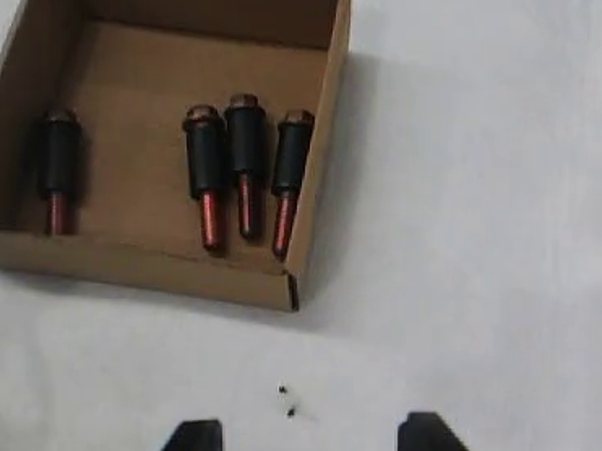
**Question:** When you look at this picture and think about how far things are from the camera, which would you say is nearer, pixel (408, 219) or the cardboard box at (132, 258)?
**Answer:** The cardboard box at (132, 258)

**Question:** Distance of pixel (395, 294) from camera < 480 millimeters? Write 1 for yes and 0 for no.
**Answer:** 1

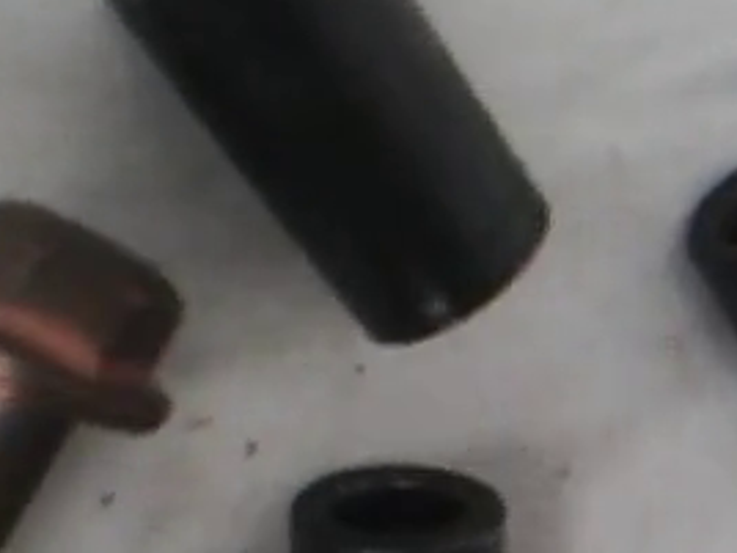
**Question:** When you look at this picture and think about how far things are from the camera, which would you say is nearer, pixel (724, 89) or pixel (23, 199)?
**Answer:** Pixel (23, 199)

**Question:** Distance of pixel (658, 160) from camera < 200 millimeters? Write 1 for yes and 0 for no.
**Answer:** 1

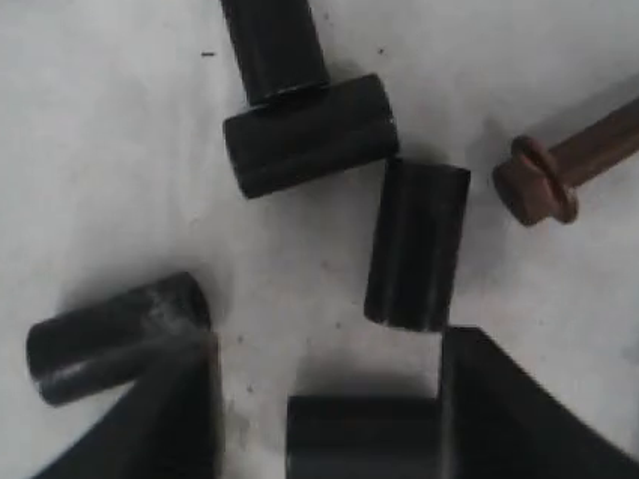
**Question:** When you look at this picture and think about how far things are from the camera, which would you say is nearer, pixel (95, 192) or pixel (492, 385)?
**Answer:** Pixel (492, 385)

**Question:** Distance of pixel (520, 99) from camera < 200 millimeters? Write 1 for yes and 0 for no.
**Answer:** 1

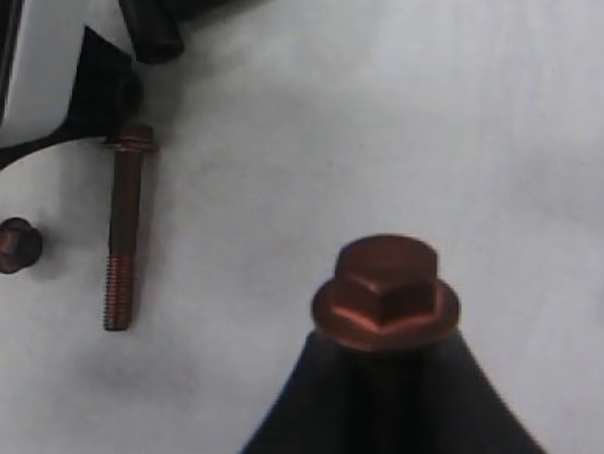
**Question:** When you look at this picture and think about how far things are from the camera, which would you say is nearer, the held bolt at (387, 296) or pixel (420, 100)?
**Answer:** The held bolt at (387, 296)

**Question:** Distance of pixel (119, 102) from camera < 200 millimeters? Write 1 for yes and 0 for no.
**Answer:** 0

